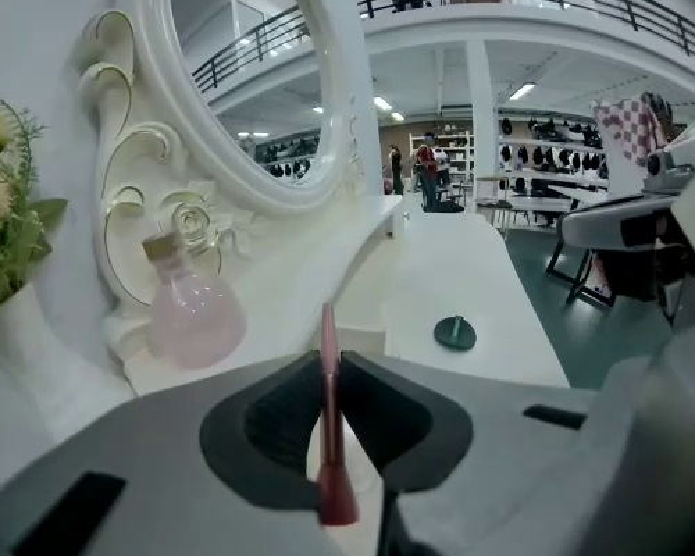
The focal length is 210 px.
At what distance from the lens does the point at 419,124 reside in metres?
3.543

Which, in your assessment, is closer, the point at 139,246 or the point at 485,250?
the point at 139,246

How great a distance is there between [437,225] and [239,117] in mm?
4216

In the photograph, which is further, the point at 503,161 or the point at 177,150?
the point at 503,161

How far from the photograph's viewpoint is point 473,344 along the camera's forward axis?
24.5 cm

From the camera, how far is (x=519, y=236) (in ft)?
7.268

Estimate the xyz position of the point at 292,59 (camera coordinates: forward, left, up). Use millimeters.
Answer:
(2070, 750, 3284)

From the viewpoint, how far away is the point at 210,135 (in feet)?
0.533

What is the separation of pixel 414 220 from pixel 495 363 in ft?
1.836

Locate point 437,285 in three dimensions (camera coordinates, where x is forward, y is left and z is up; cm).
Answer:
(36.4, -15.9, -1.6)

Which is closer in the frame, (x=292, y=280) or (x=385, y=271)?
(x=292, y=280)

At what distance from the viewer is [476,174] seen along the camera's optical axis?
2.136 m

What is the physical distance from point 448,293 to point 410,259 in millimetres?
139

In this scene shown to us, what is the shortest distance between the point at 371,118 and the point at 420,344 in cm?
95.4

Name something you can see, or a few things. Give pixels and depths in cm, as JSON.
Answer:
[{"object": "pencil", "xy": [330, 416], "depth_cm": 9.6}, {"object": "green lid", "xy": [453, 332], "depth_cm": 25.5}]

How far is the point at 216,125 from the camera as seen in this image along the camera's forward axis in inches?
6.47

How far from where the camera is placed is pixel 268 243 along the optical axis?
0.301 metres

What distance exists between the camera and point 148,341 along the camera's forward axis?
0.478ft
